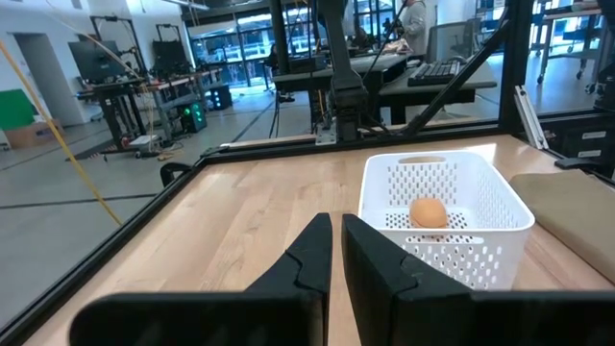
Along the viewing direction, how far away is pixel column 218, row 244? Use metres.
0.45m.

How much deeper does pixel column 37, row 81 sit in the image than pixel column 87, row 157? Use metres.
0.60m.

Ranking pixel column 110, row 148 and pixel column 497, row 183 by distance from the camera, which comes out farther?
Pixel column 110, row 148.

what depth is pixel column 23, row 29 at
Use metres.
4.16m.

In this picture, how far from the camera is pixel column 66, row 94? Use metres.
4.60m.

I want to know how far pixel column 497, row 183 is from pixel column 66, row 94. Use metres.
5.87m.

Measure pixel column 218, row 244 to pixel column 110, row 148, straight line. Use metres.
4.28m.

